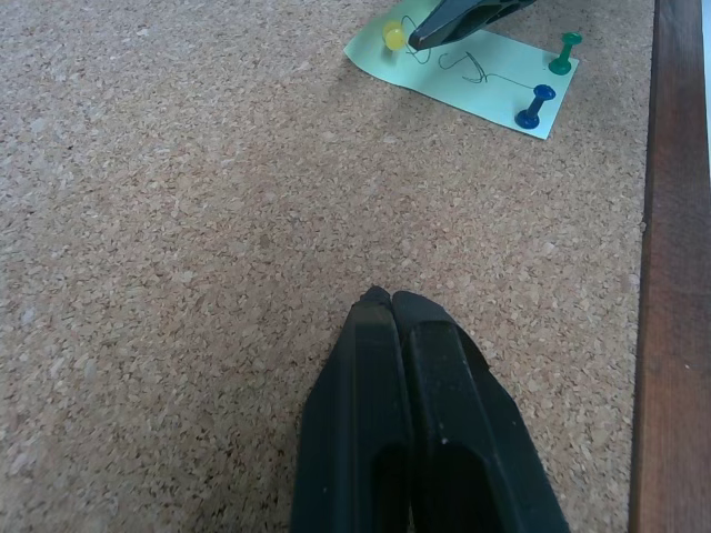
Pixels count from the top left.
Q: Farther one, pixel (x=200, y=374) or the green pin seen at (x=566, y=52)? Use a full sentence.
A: Of pixel (x=200, y=374) and the green pin seen at (x=566, y=52), the one with the larger depth is the green pin seen at (x=566, y=52).
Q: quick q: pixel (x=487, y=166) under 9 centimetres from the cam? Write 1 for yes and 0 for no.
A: 0
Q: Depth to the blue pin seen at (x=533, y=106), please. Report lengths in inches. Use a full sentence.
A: Relative to the camera, the blue pin seen at (x=533, y=106) sits at a depth of 5.6 inches.
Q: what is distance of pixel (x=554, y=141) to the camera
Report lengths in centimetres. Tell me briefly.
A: The camera sees pixel (x=554, y=141) at a depth of 14.3 centimetres.
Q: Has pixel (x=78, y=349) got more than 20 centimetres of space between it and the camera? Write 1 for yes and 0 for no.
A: 0
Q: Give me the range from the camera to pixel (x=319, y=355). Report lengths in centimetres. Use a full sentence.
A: The estimated depth of pixel (x=319, y=355) from the camera is 10.0 centimetres.
